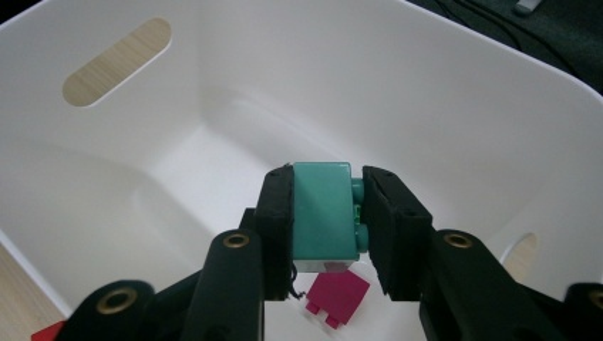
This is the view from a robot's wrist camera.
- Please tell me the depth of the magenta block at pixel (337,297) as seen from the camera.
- The magenta block at pixel (337,297) sits 20.4 cm from the camera.
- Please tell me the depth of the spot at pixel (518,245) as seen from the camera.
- The spot at pixel (518,245) sits 15.3 cm from the camera.
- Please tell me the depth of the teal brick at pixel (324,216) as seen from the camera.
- The teal brick at pixel (324,216) sits 9.5 cm from the camera.
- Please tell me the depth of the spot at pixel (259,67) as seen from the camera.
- The spot at pixel (259,67) sits 26.1 cm from the camera.
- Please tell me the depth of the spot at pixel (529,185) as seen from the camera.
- The spot at pixel (529,185) sits 15.9 cm from the camera.
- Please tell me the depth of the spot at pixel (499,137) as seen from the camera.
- The spot at pixel (499,137) sits 16.8 cm from the camera.
